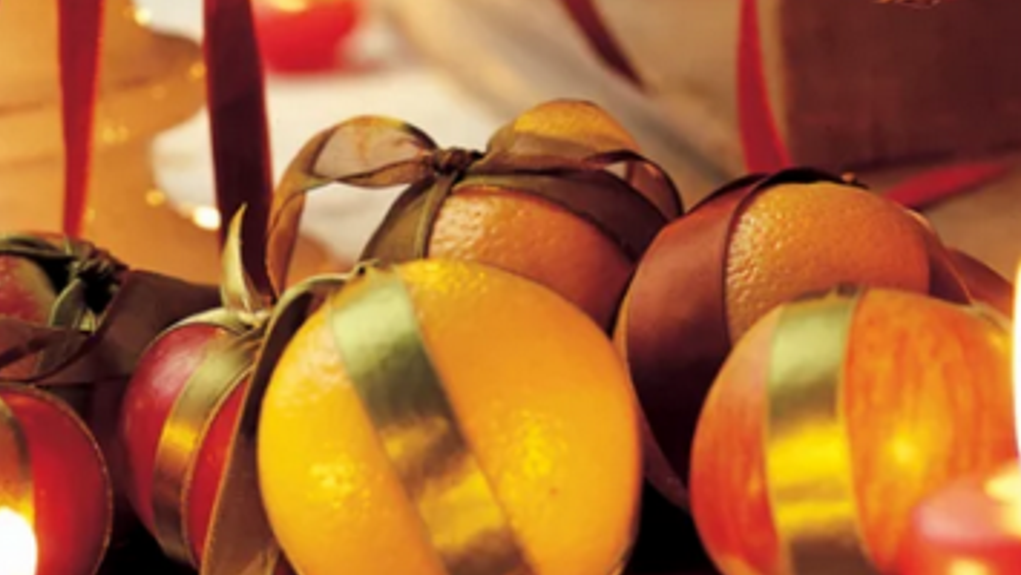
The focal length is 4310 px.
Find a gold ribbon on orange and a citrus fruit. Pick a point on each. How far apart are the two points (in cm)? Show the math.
Gold ribbon on orange: at (461, 168), depth ~ 90.8 cm
Citrus fruit: at (504, 429), depth ~ 80.3 cm
Difference in the image plane ~ 4.1 cm
Depth difference = 90.8 - 80.3 = 10.5 cm
Straight-line distance = sqrt(difference in the image plane**2 + depth difference**2) = sqrt(4.1**2 + 10.5**2) = 11.3 cm
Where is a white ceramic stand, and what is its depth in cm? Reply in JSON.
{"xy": [10, 133], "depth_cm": 111.5}
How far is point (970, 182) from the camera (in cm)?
111.4
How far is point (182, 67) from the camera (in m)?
1.145
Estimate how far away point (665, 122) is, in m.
1.233
